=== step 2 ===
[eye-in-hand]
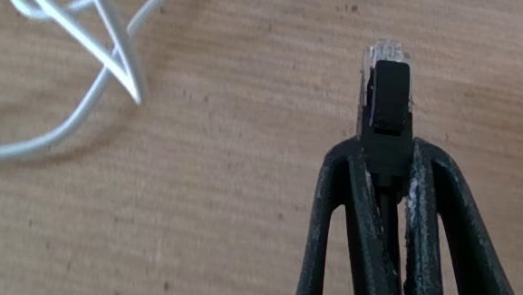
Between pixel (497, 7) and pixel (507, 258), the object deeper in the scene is pixel (497, 7).
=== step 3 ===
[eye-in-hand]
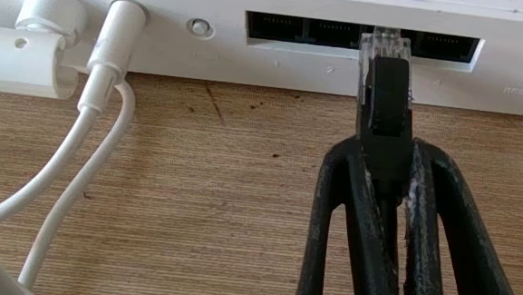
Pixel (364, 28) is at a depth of 13.7 centimetres.
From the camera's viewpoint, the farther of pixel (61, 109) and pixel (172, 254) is pixel (61, 109).
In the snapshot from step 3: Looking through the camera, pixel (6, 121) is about 15.3 centimetres away.
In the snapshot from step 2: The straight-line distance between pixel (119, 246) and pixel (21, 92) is 5.4 centimetres.
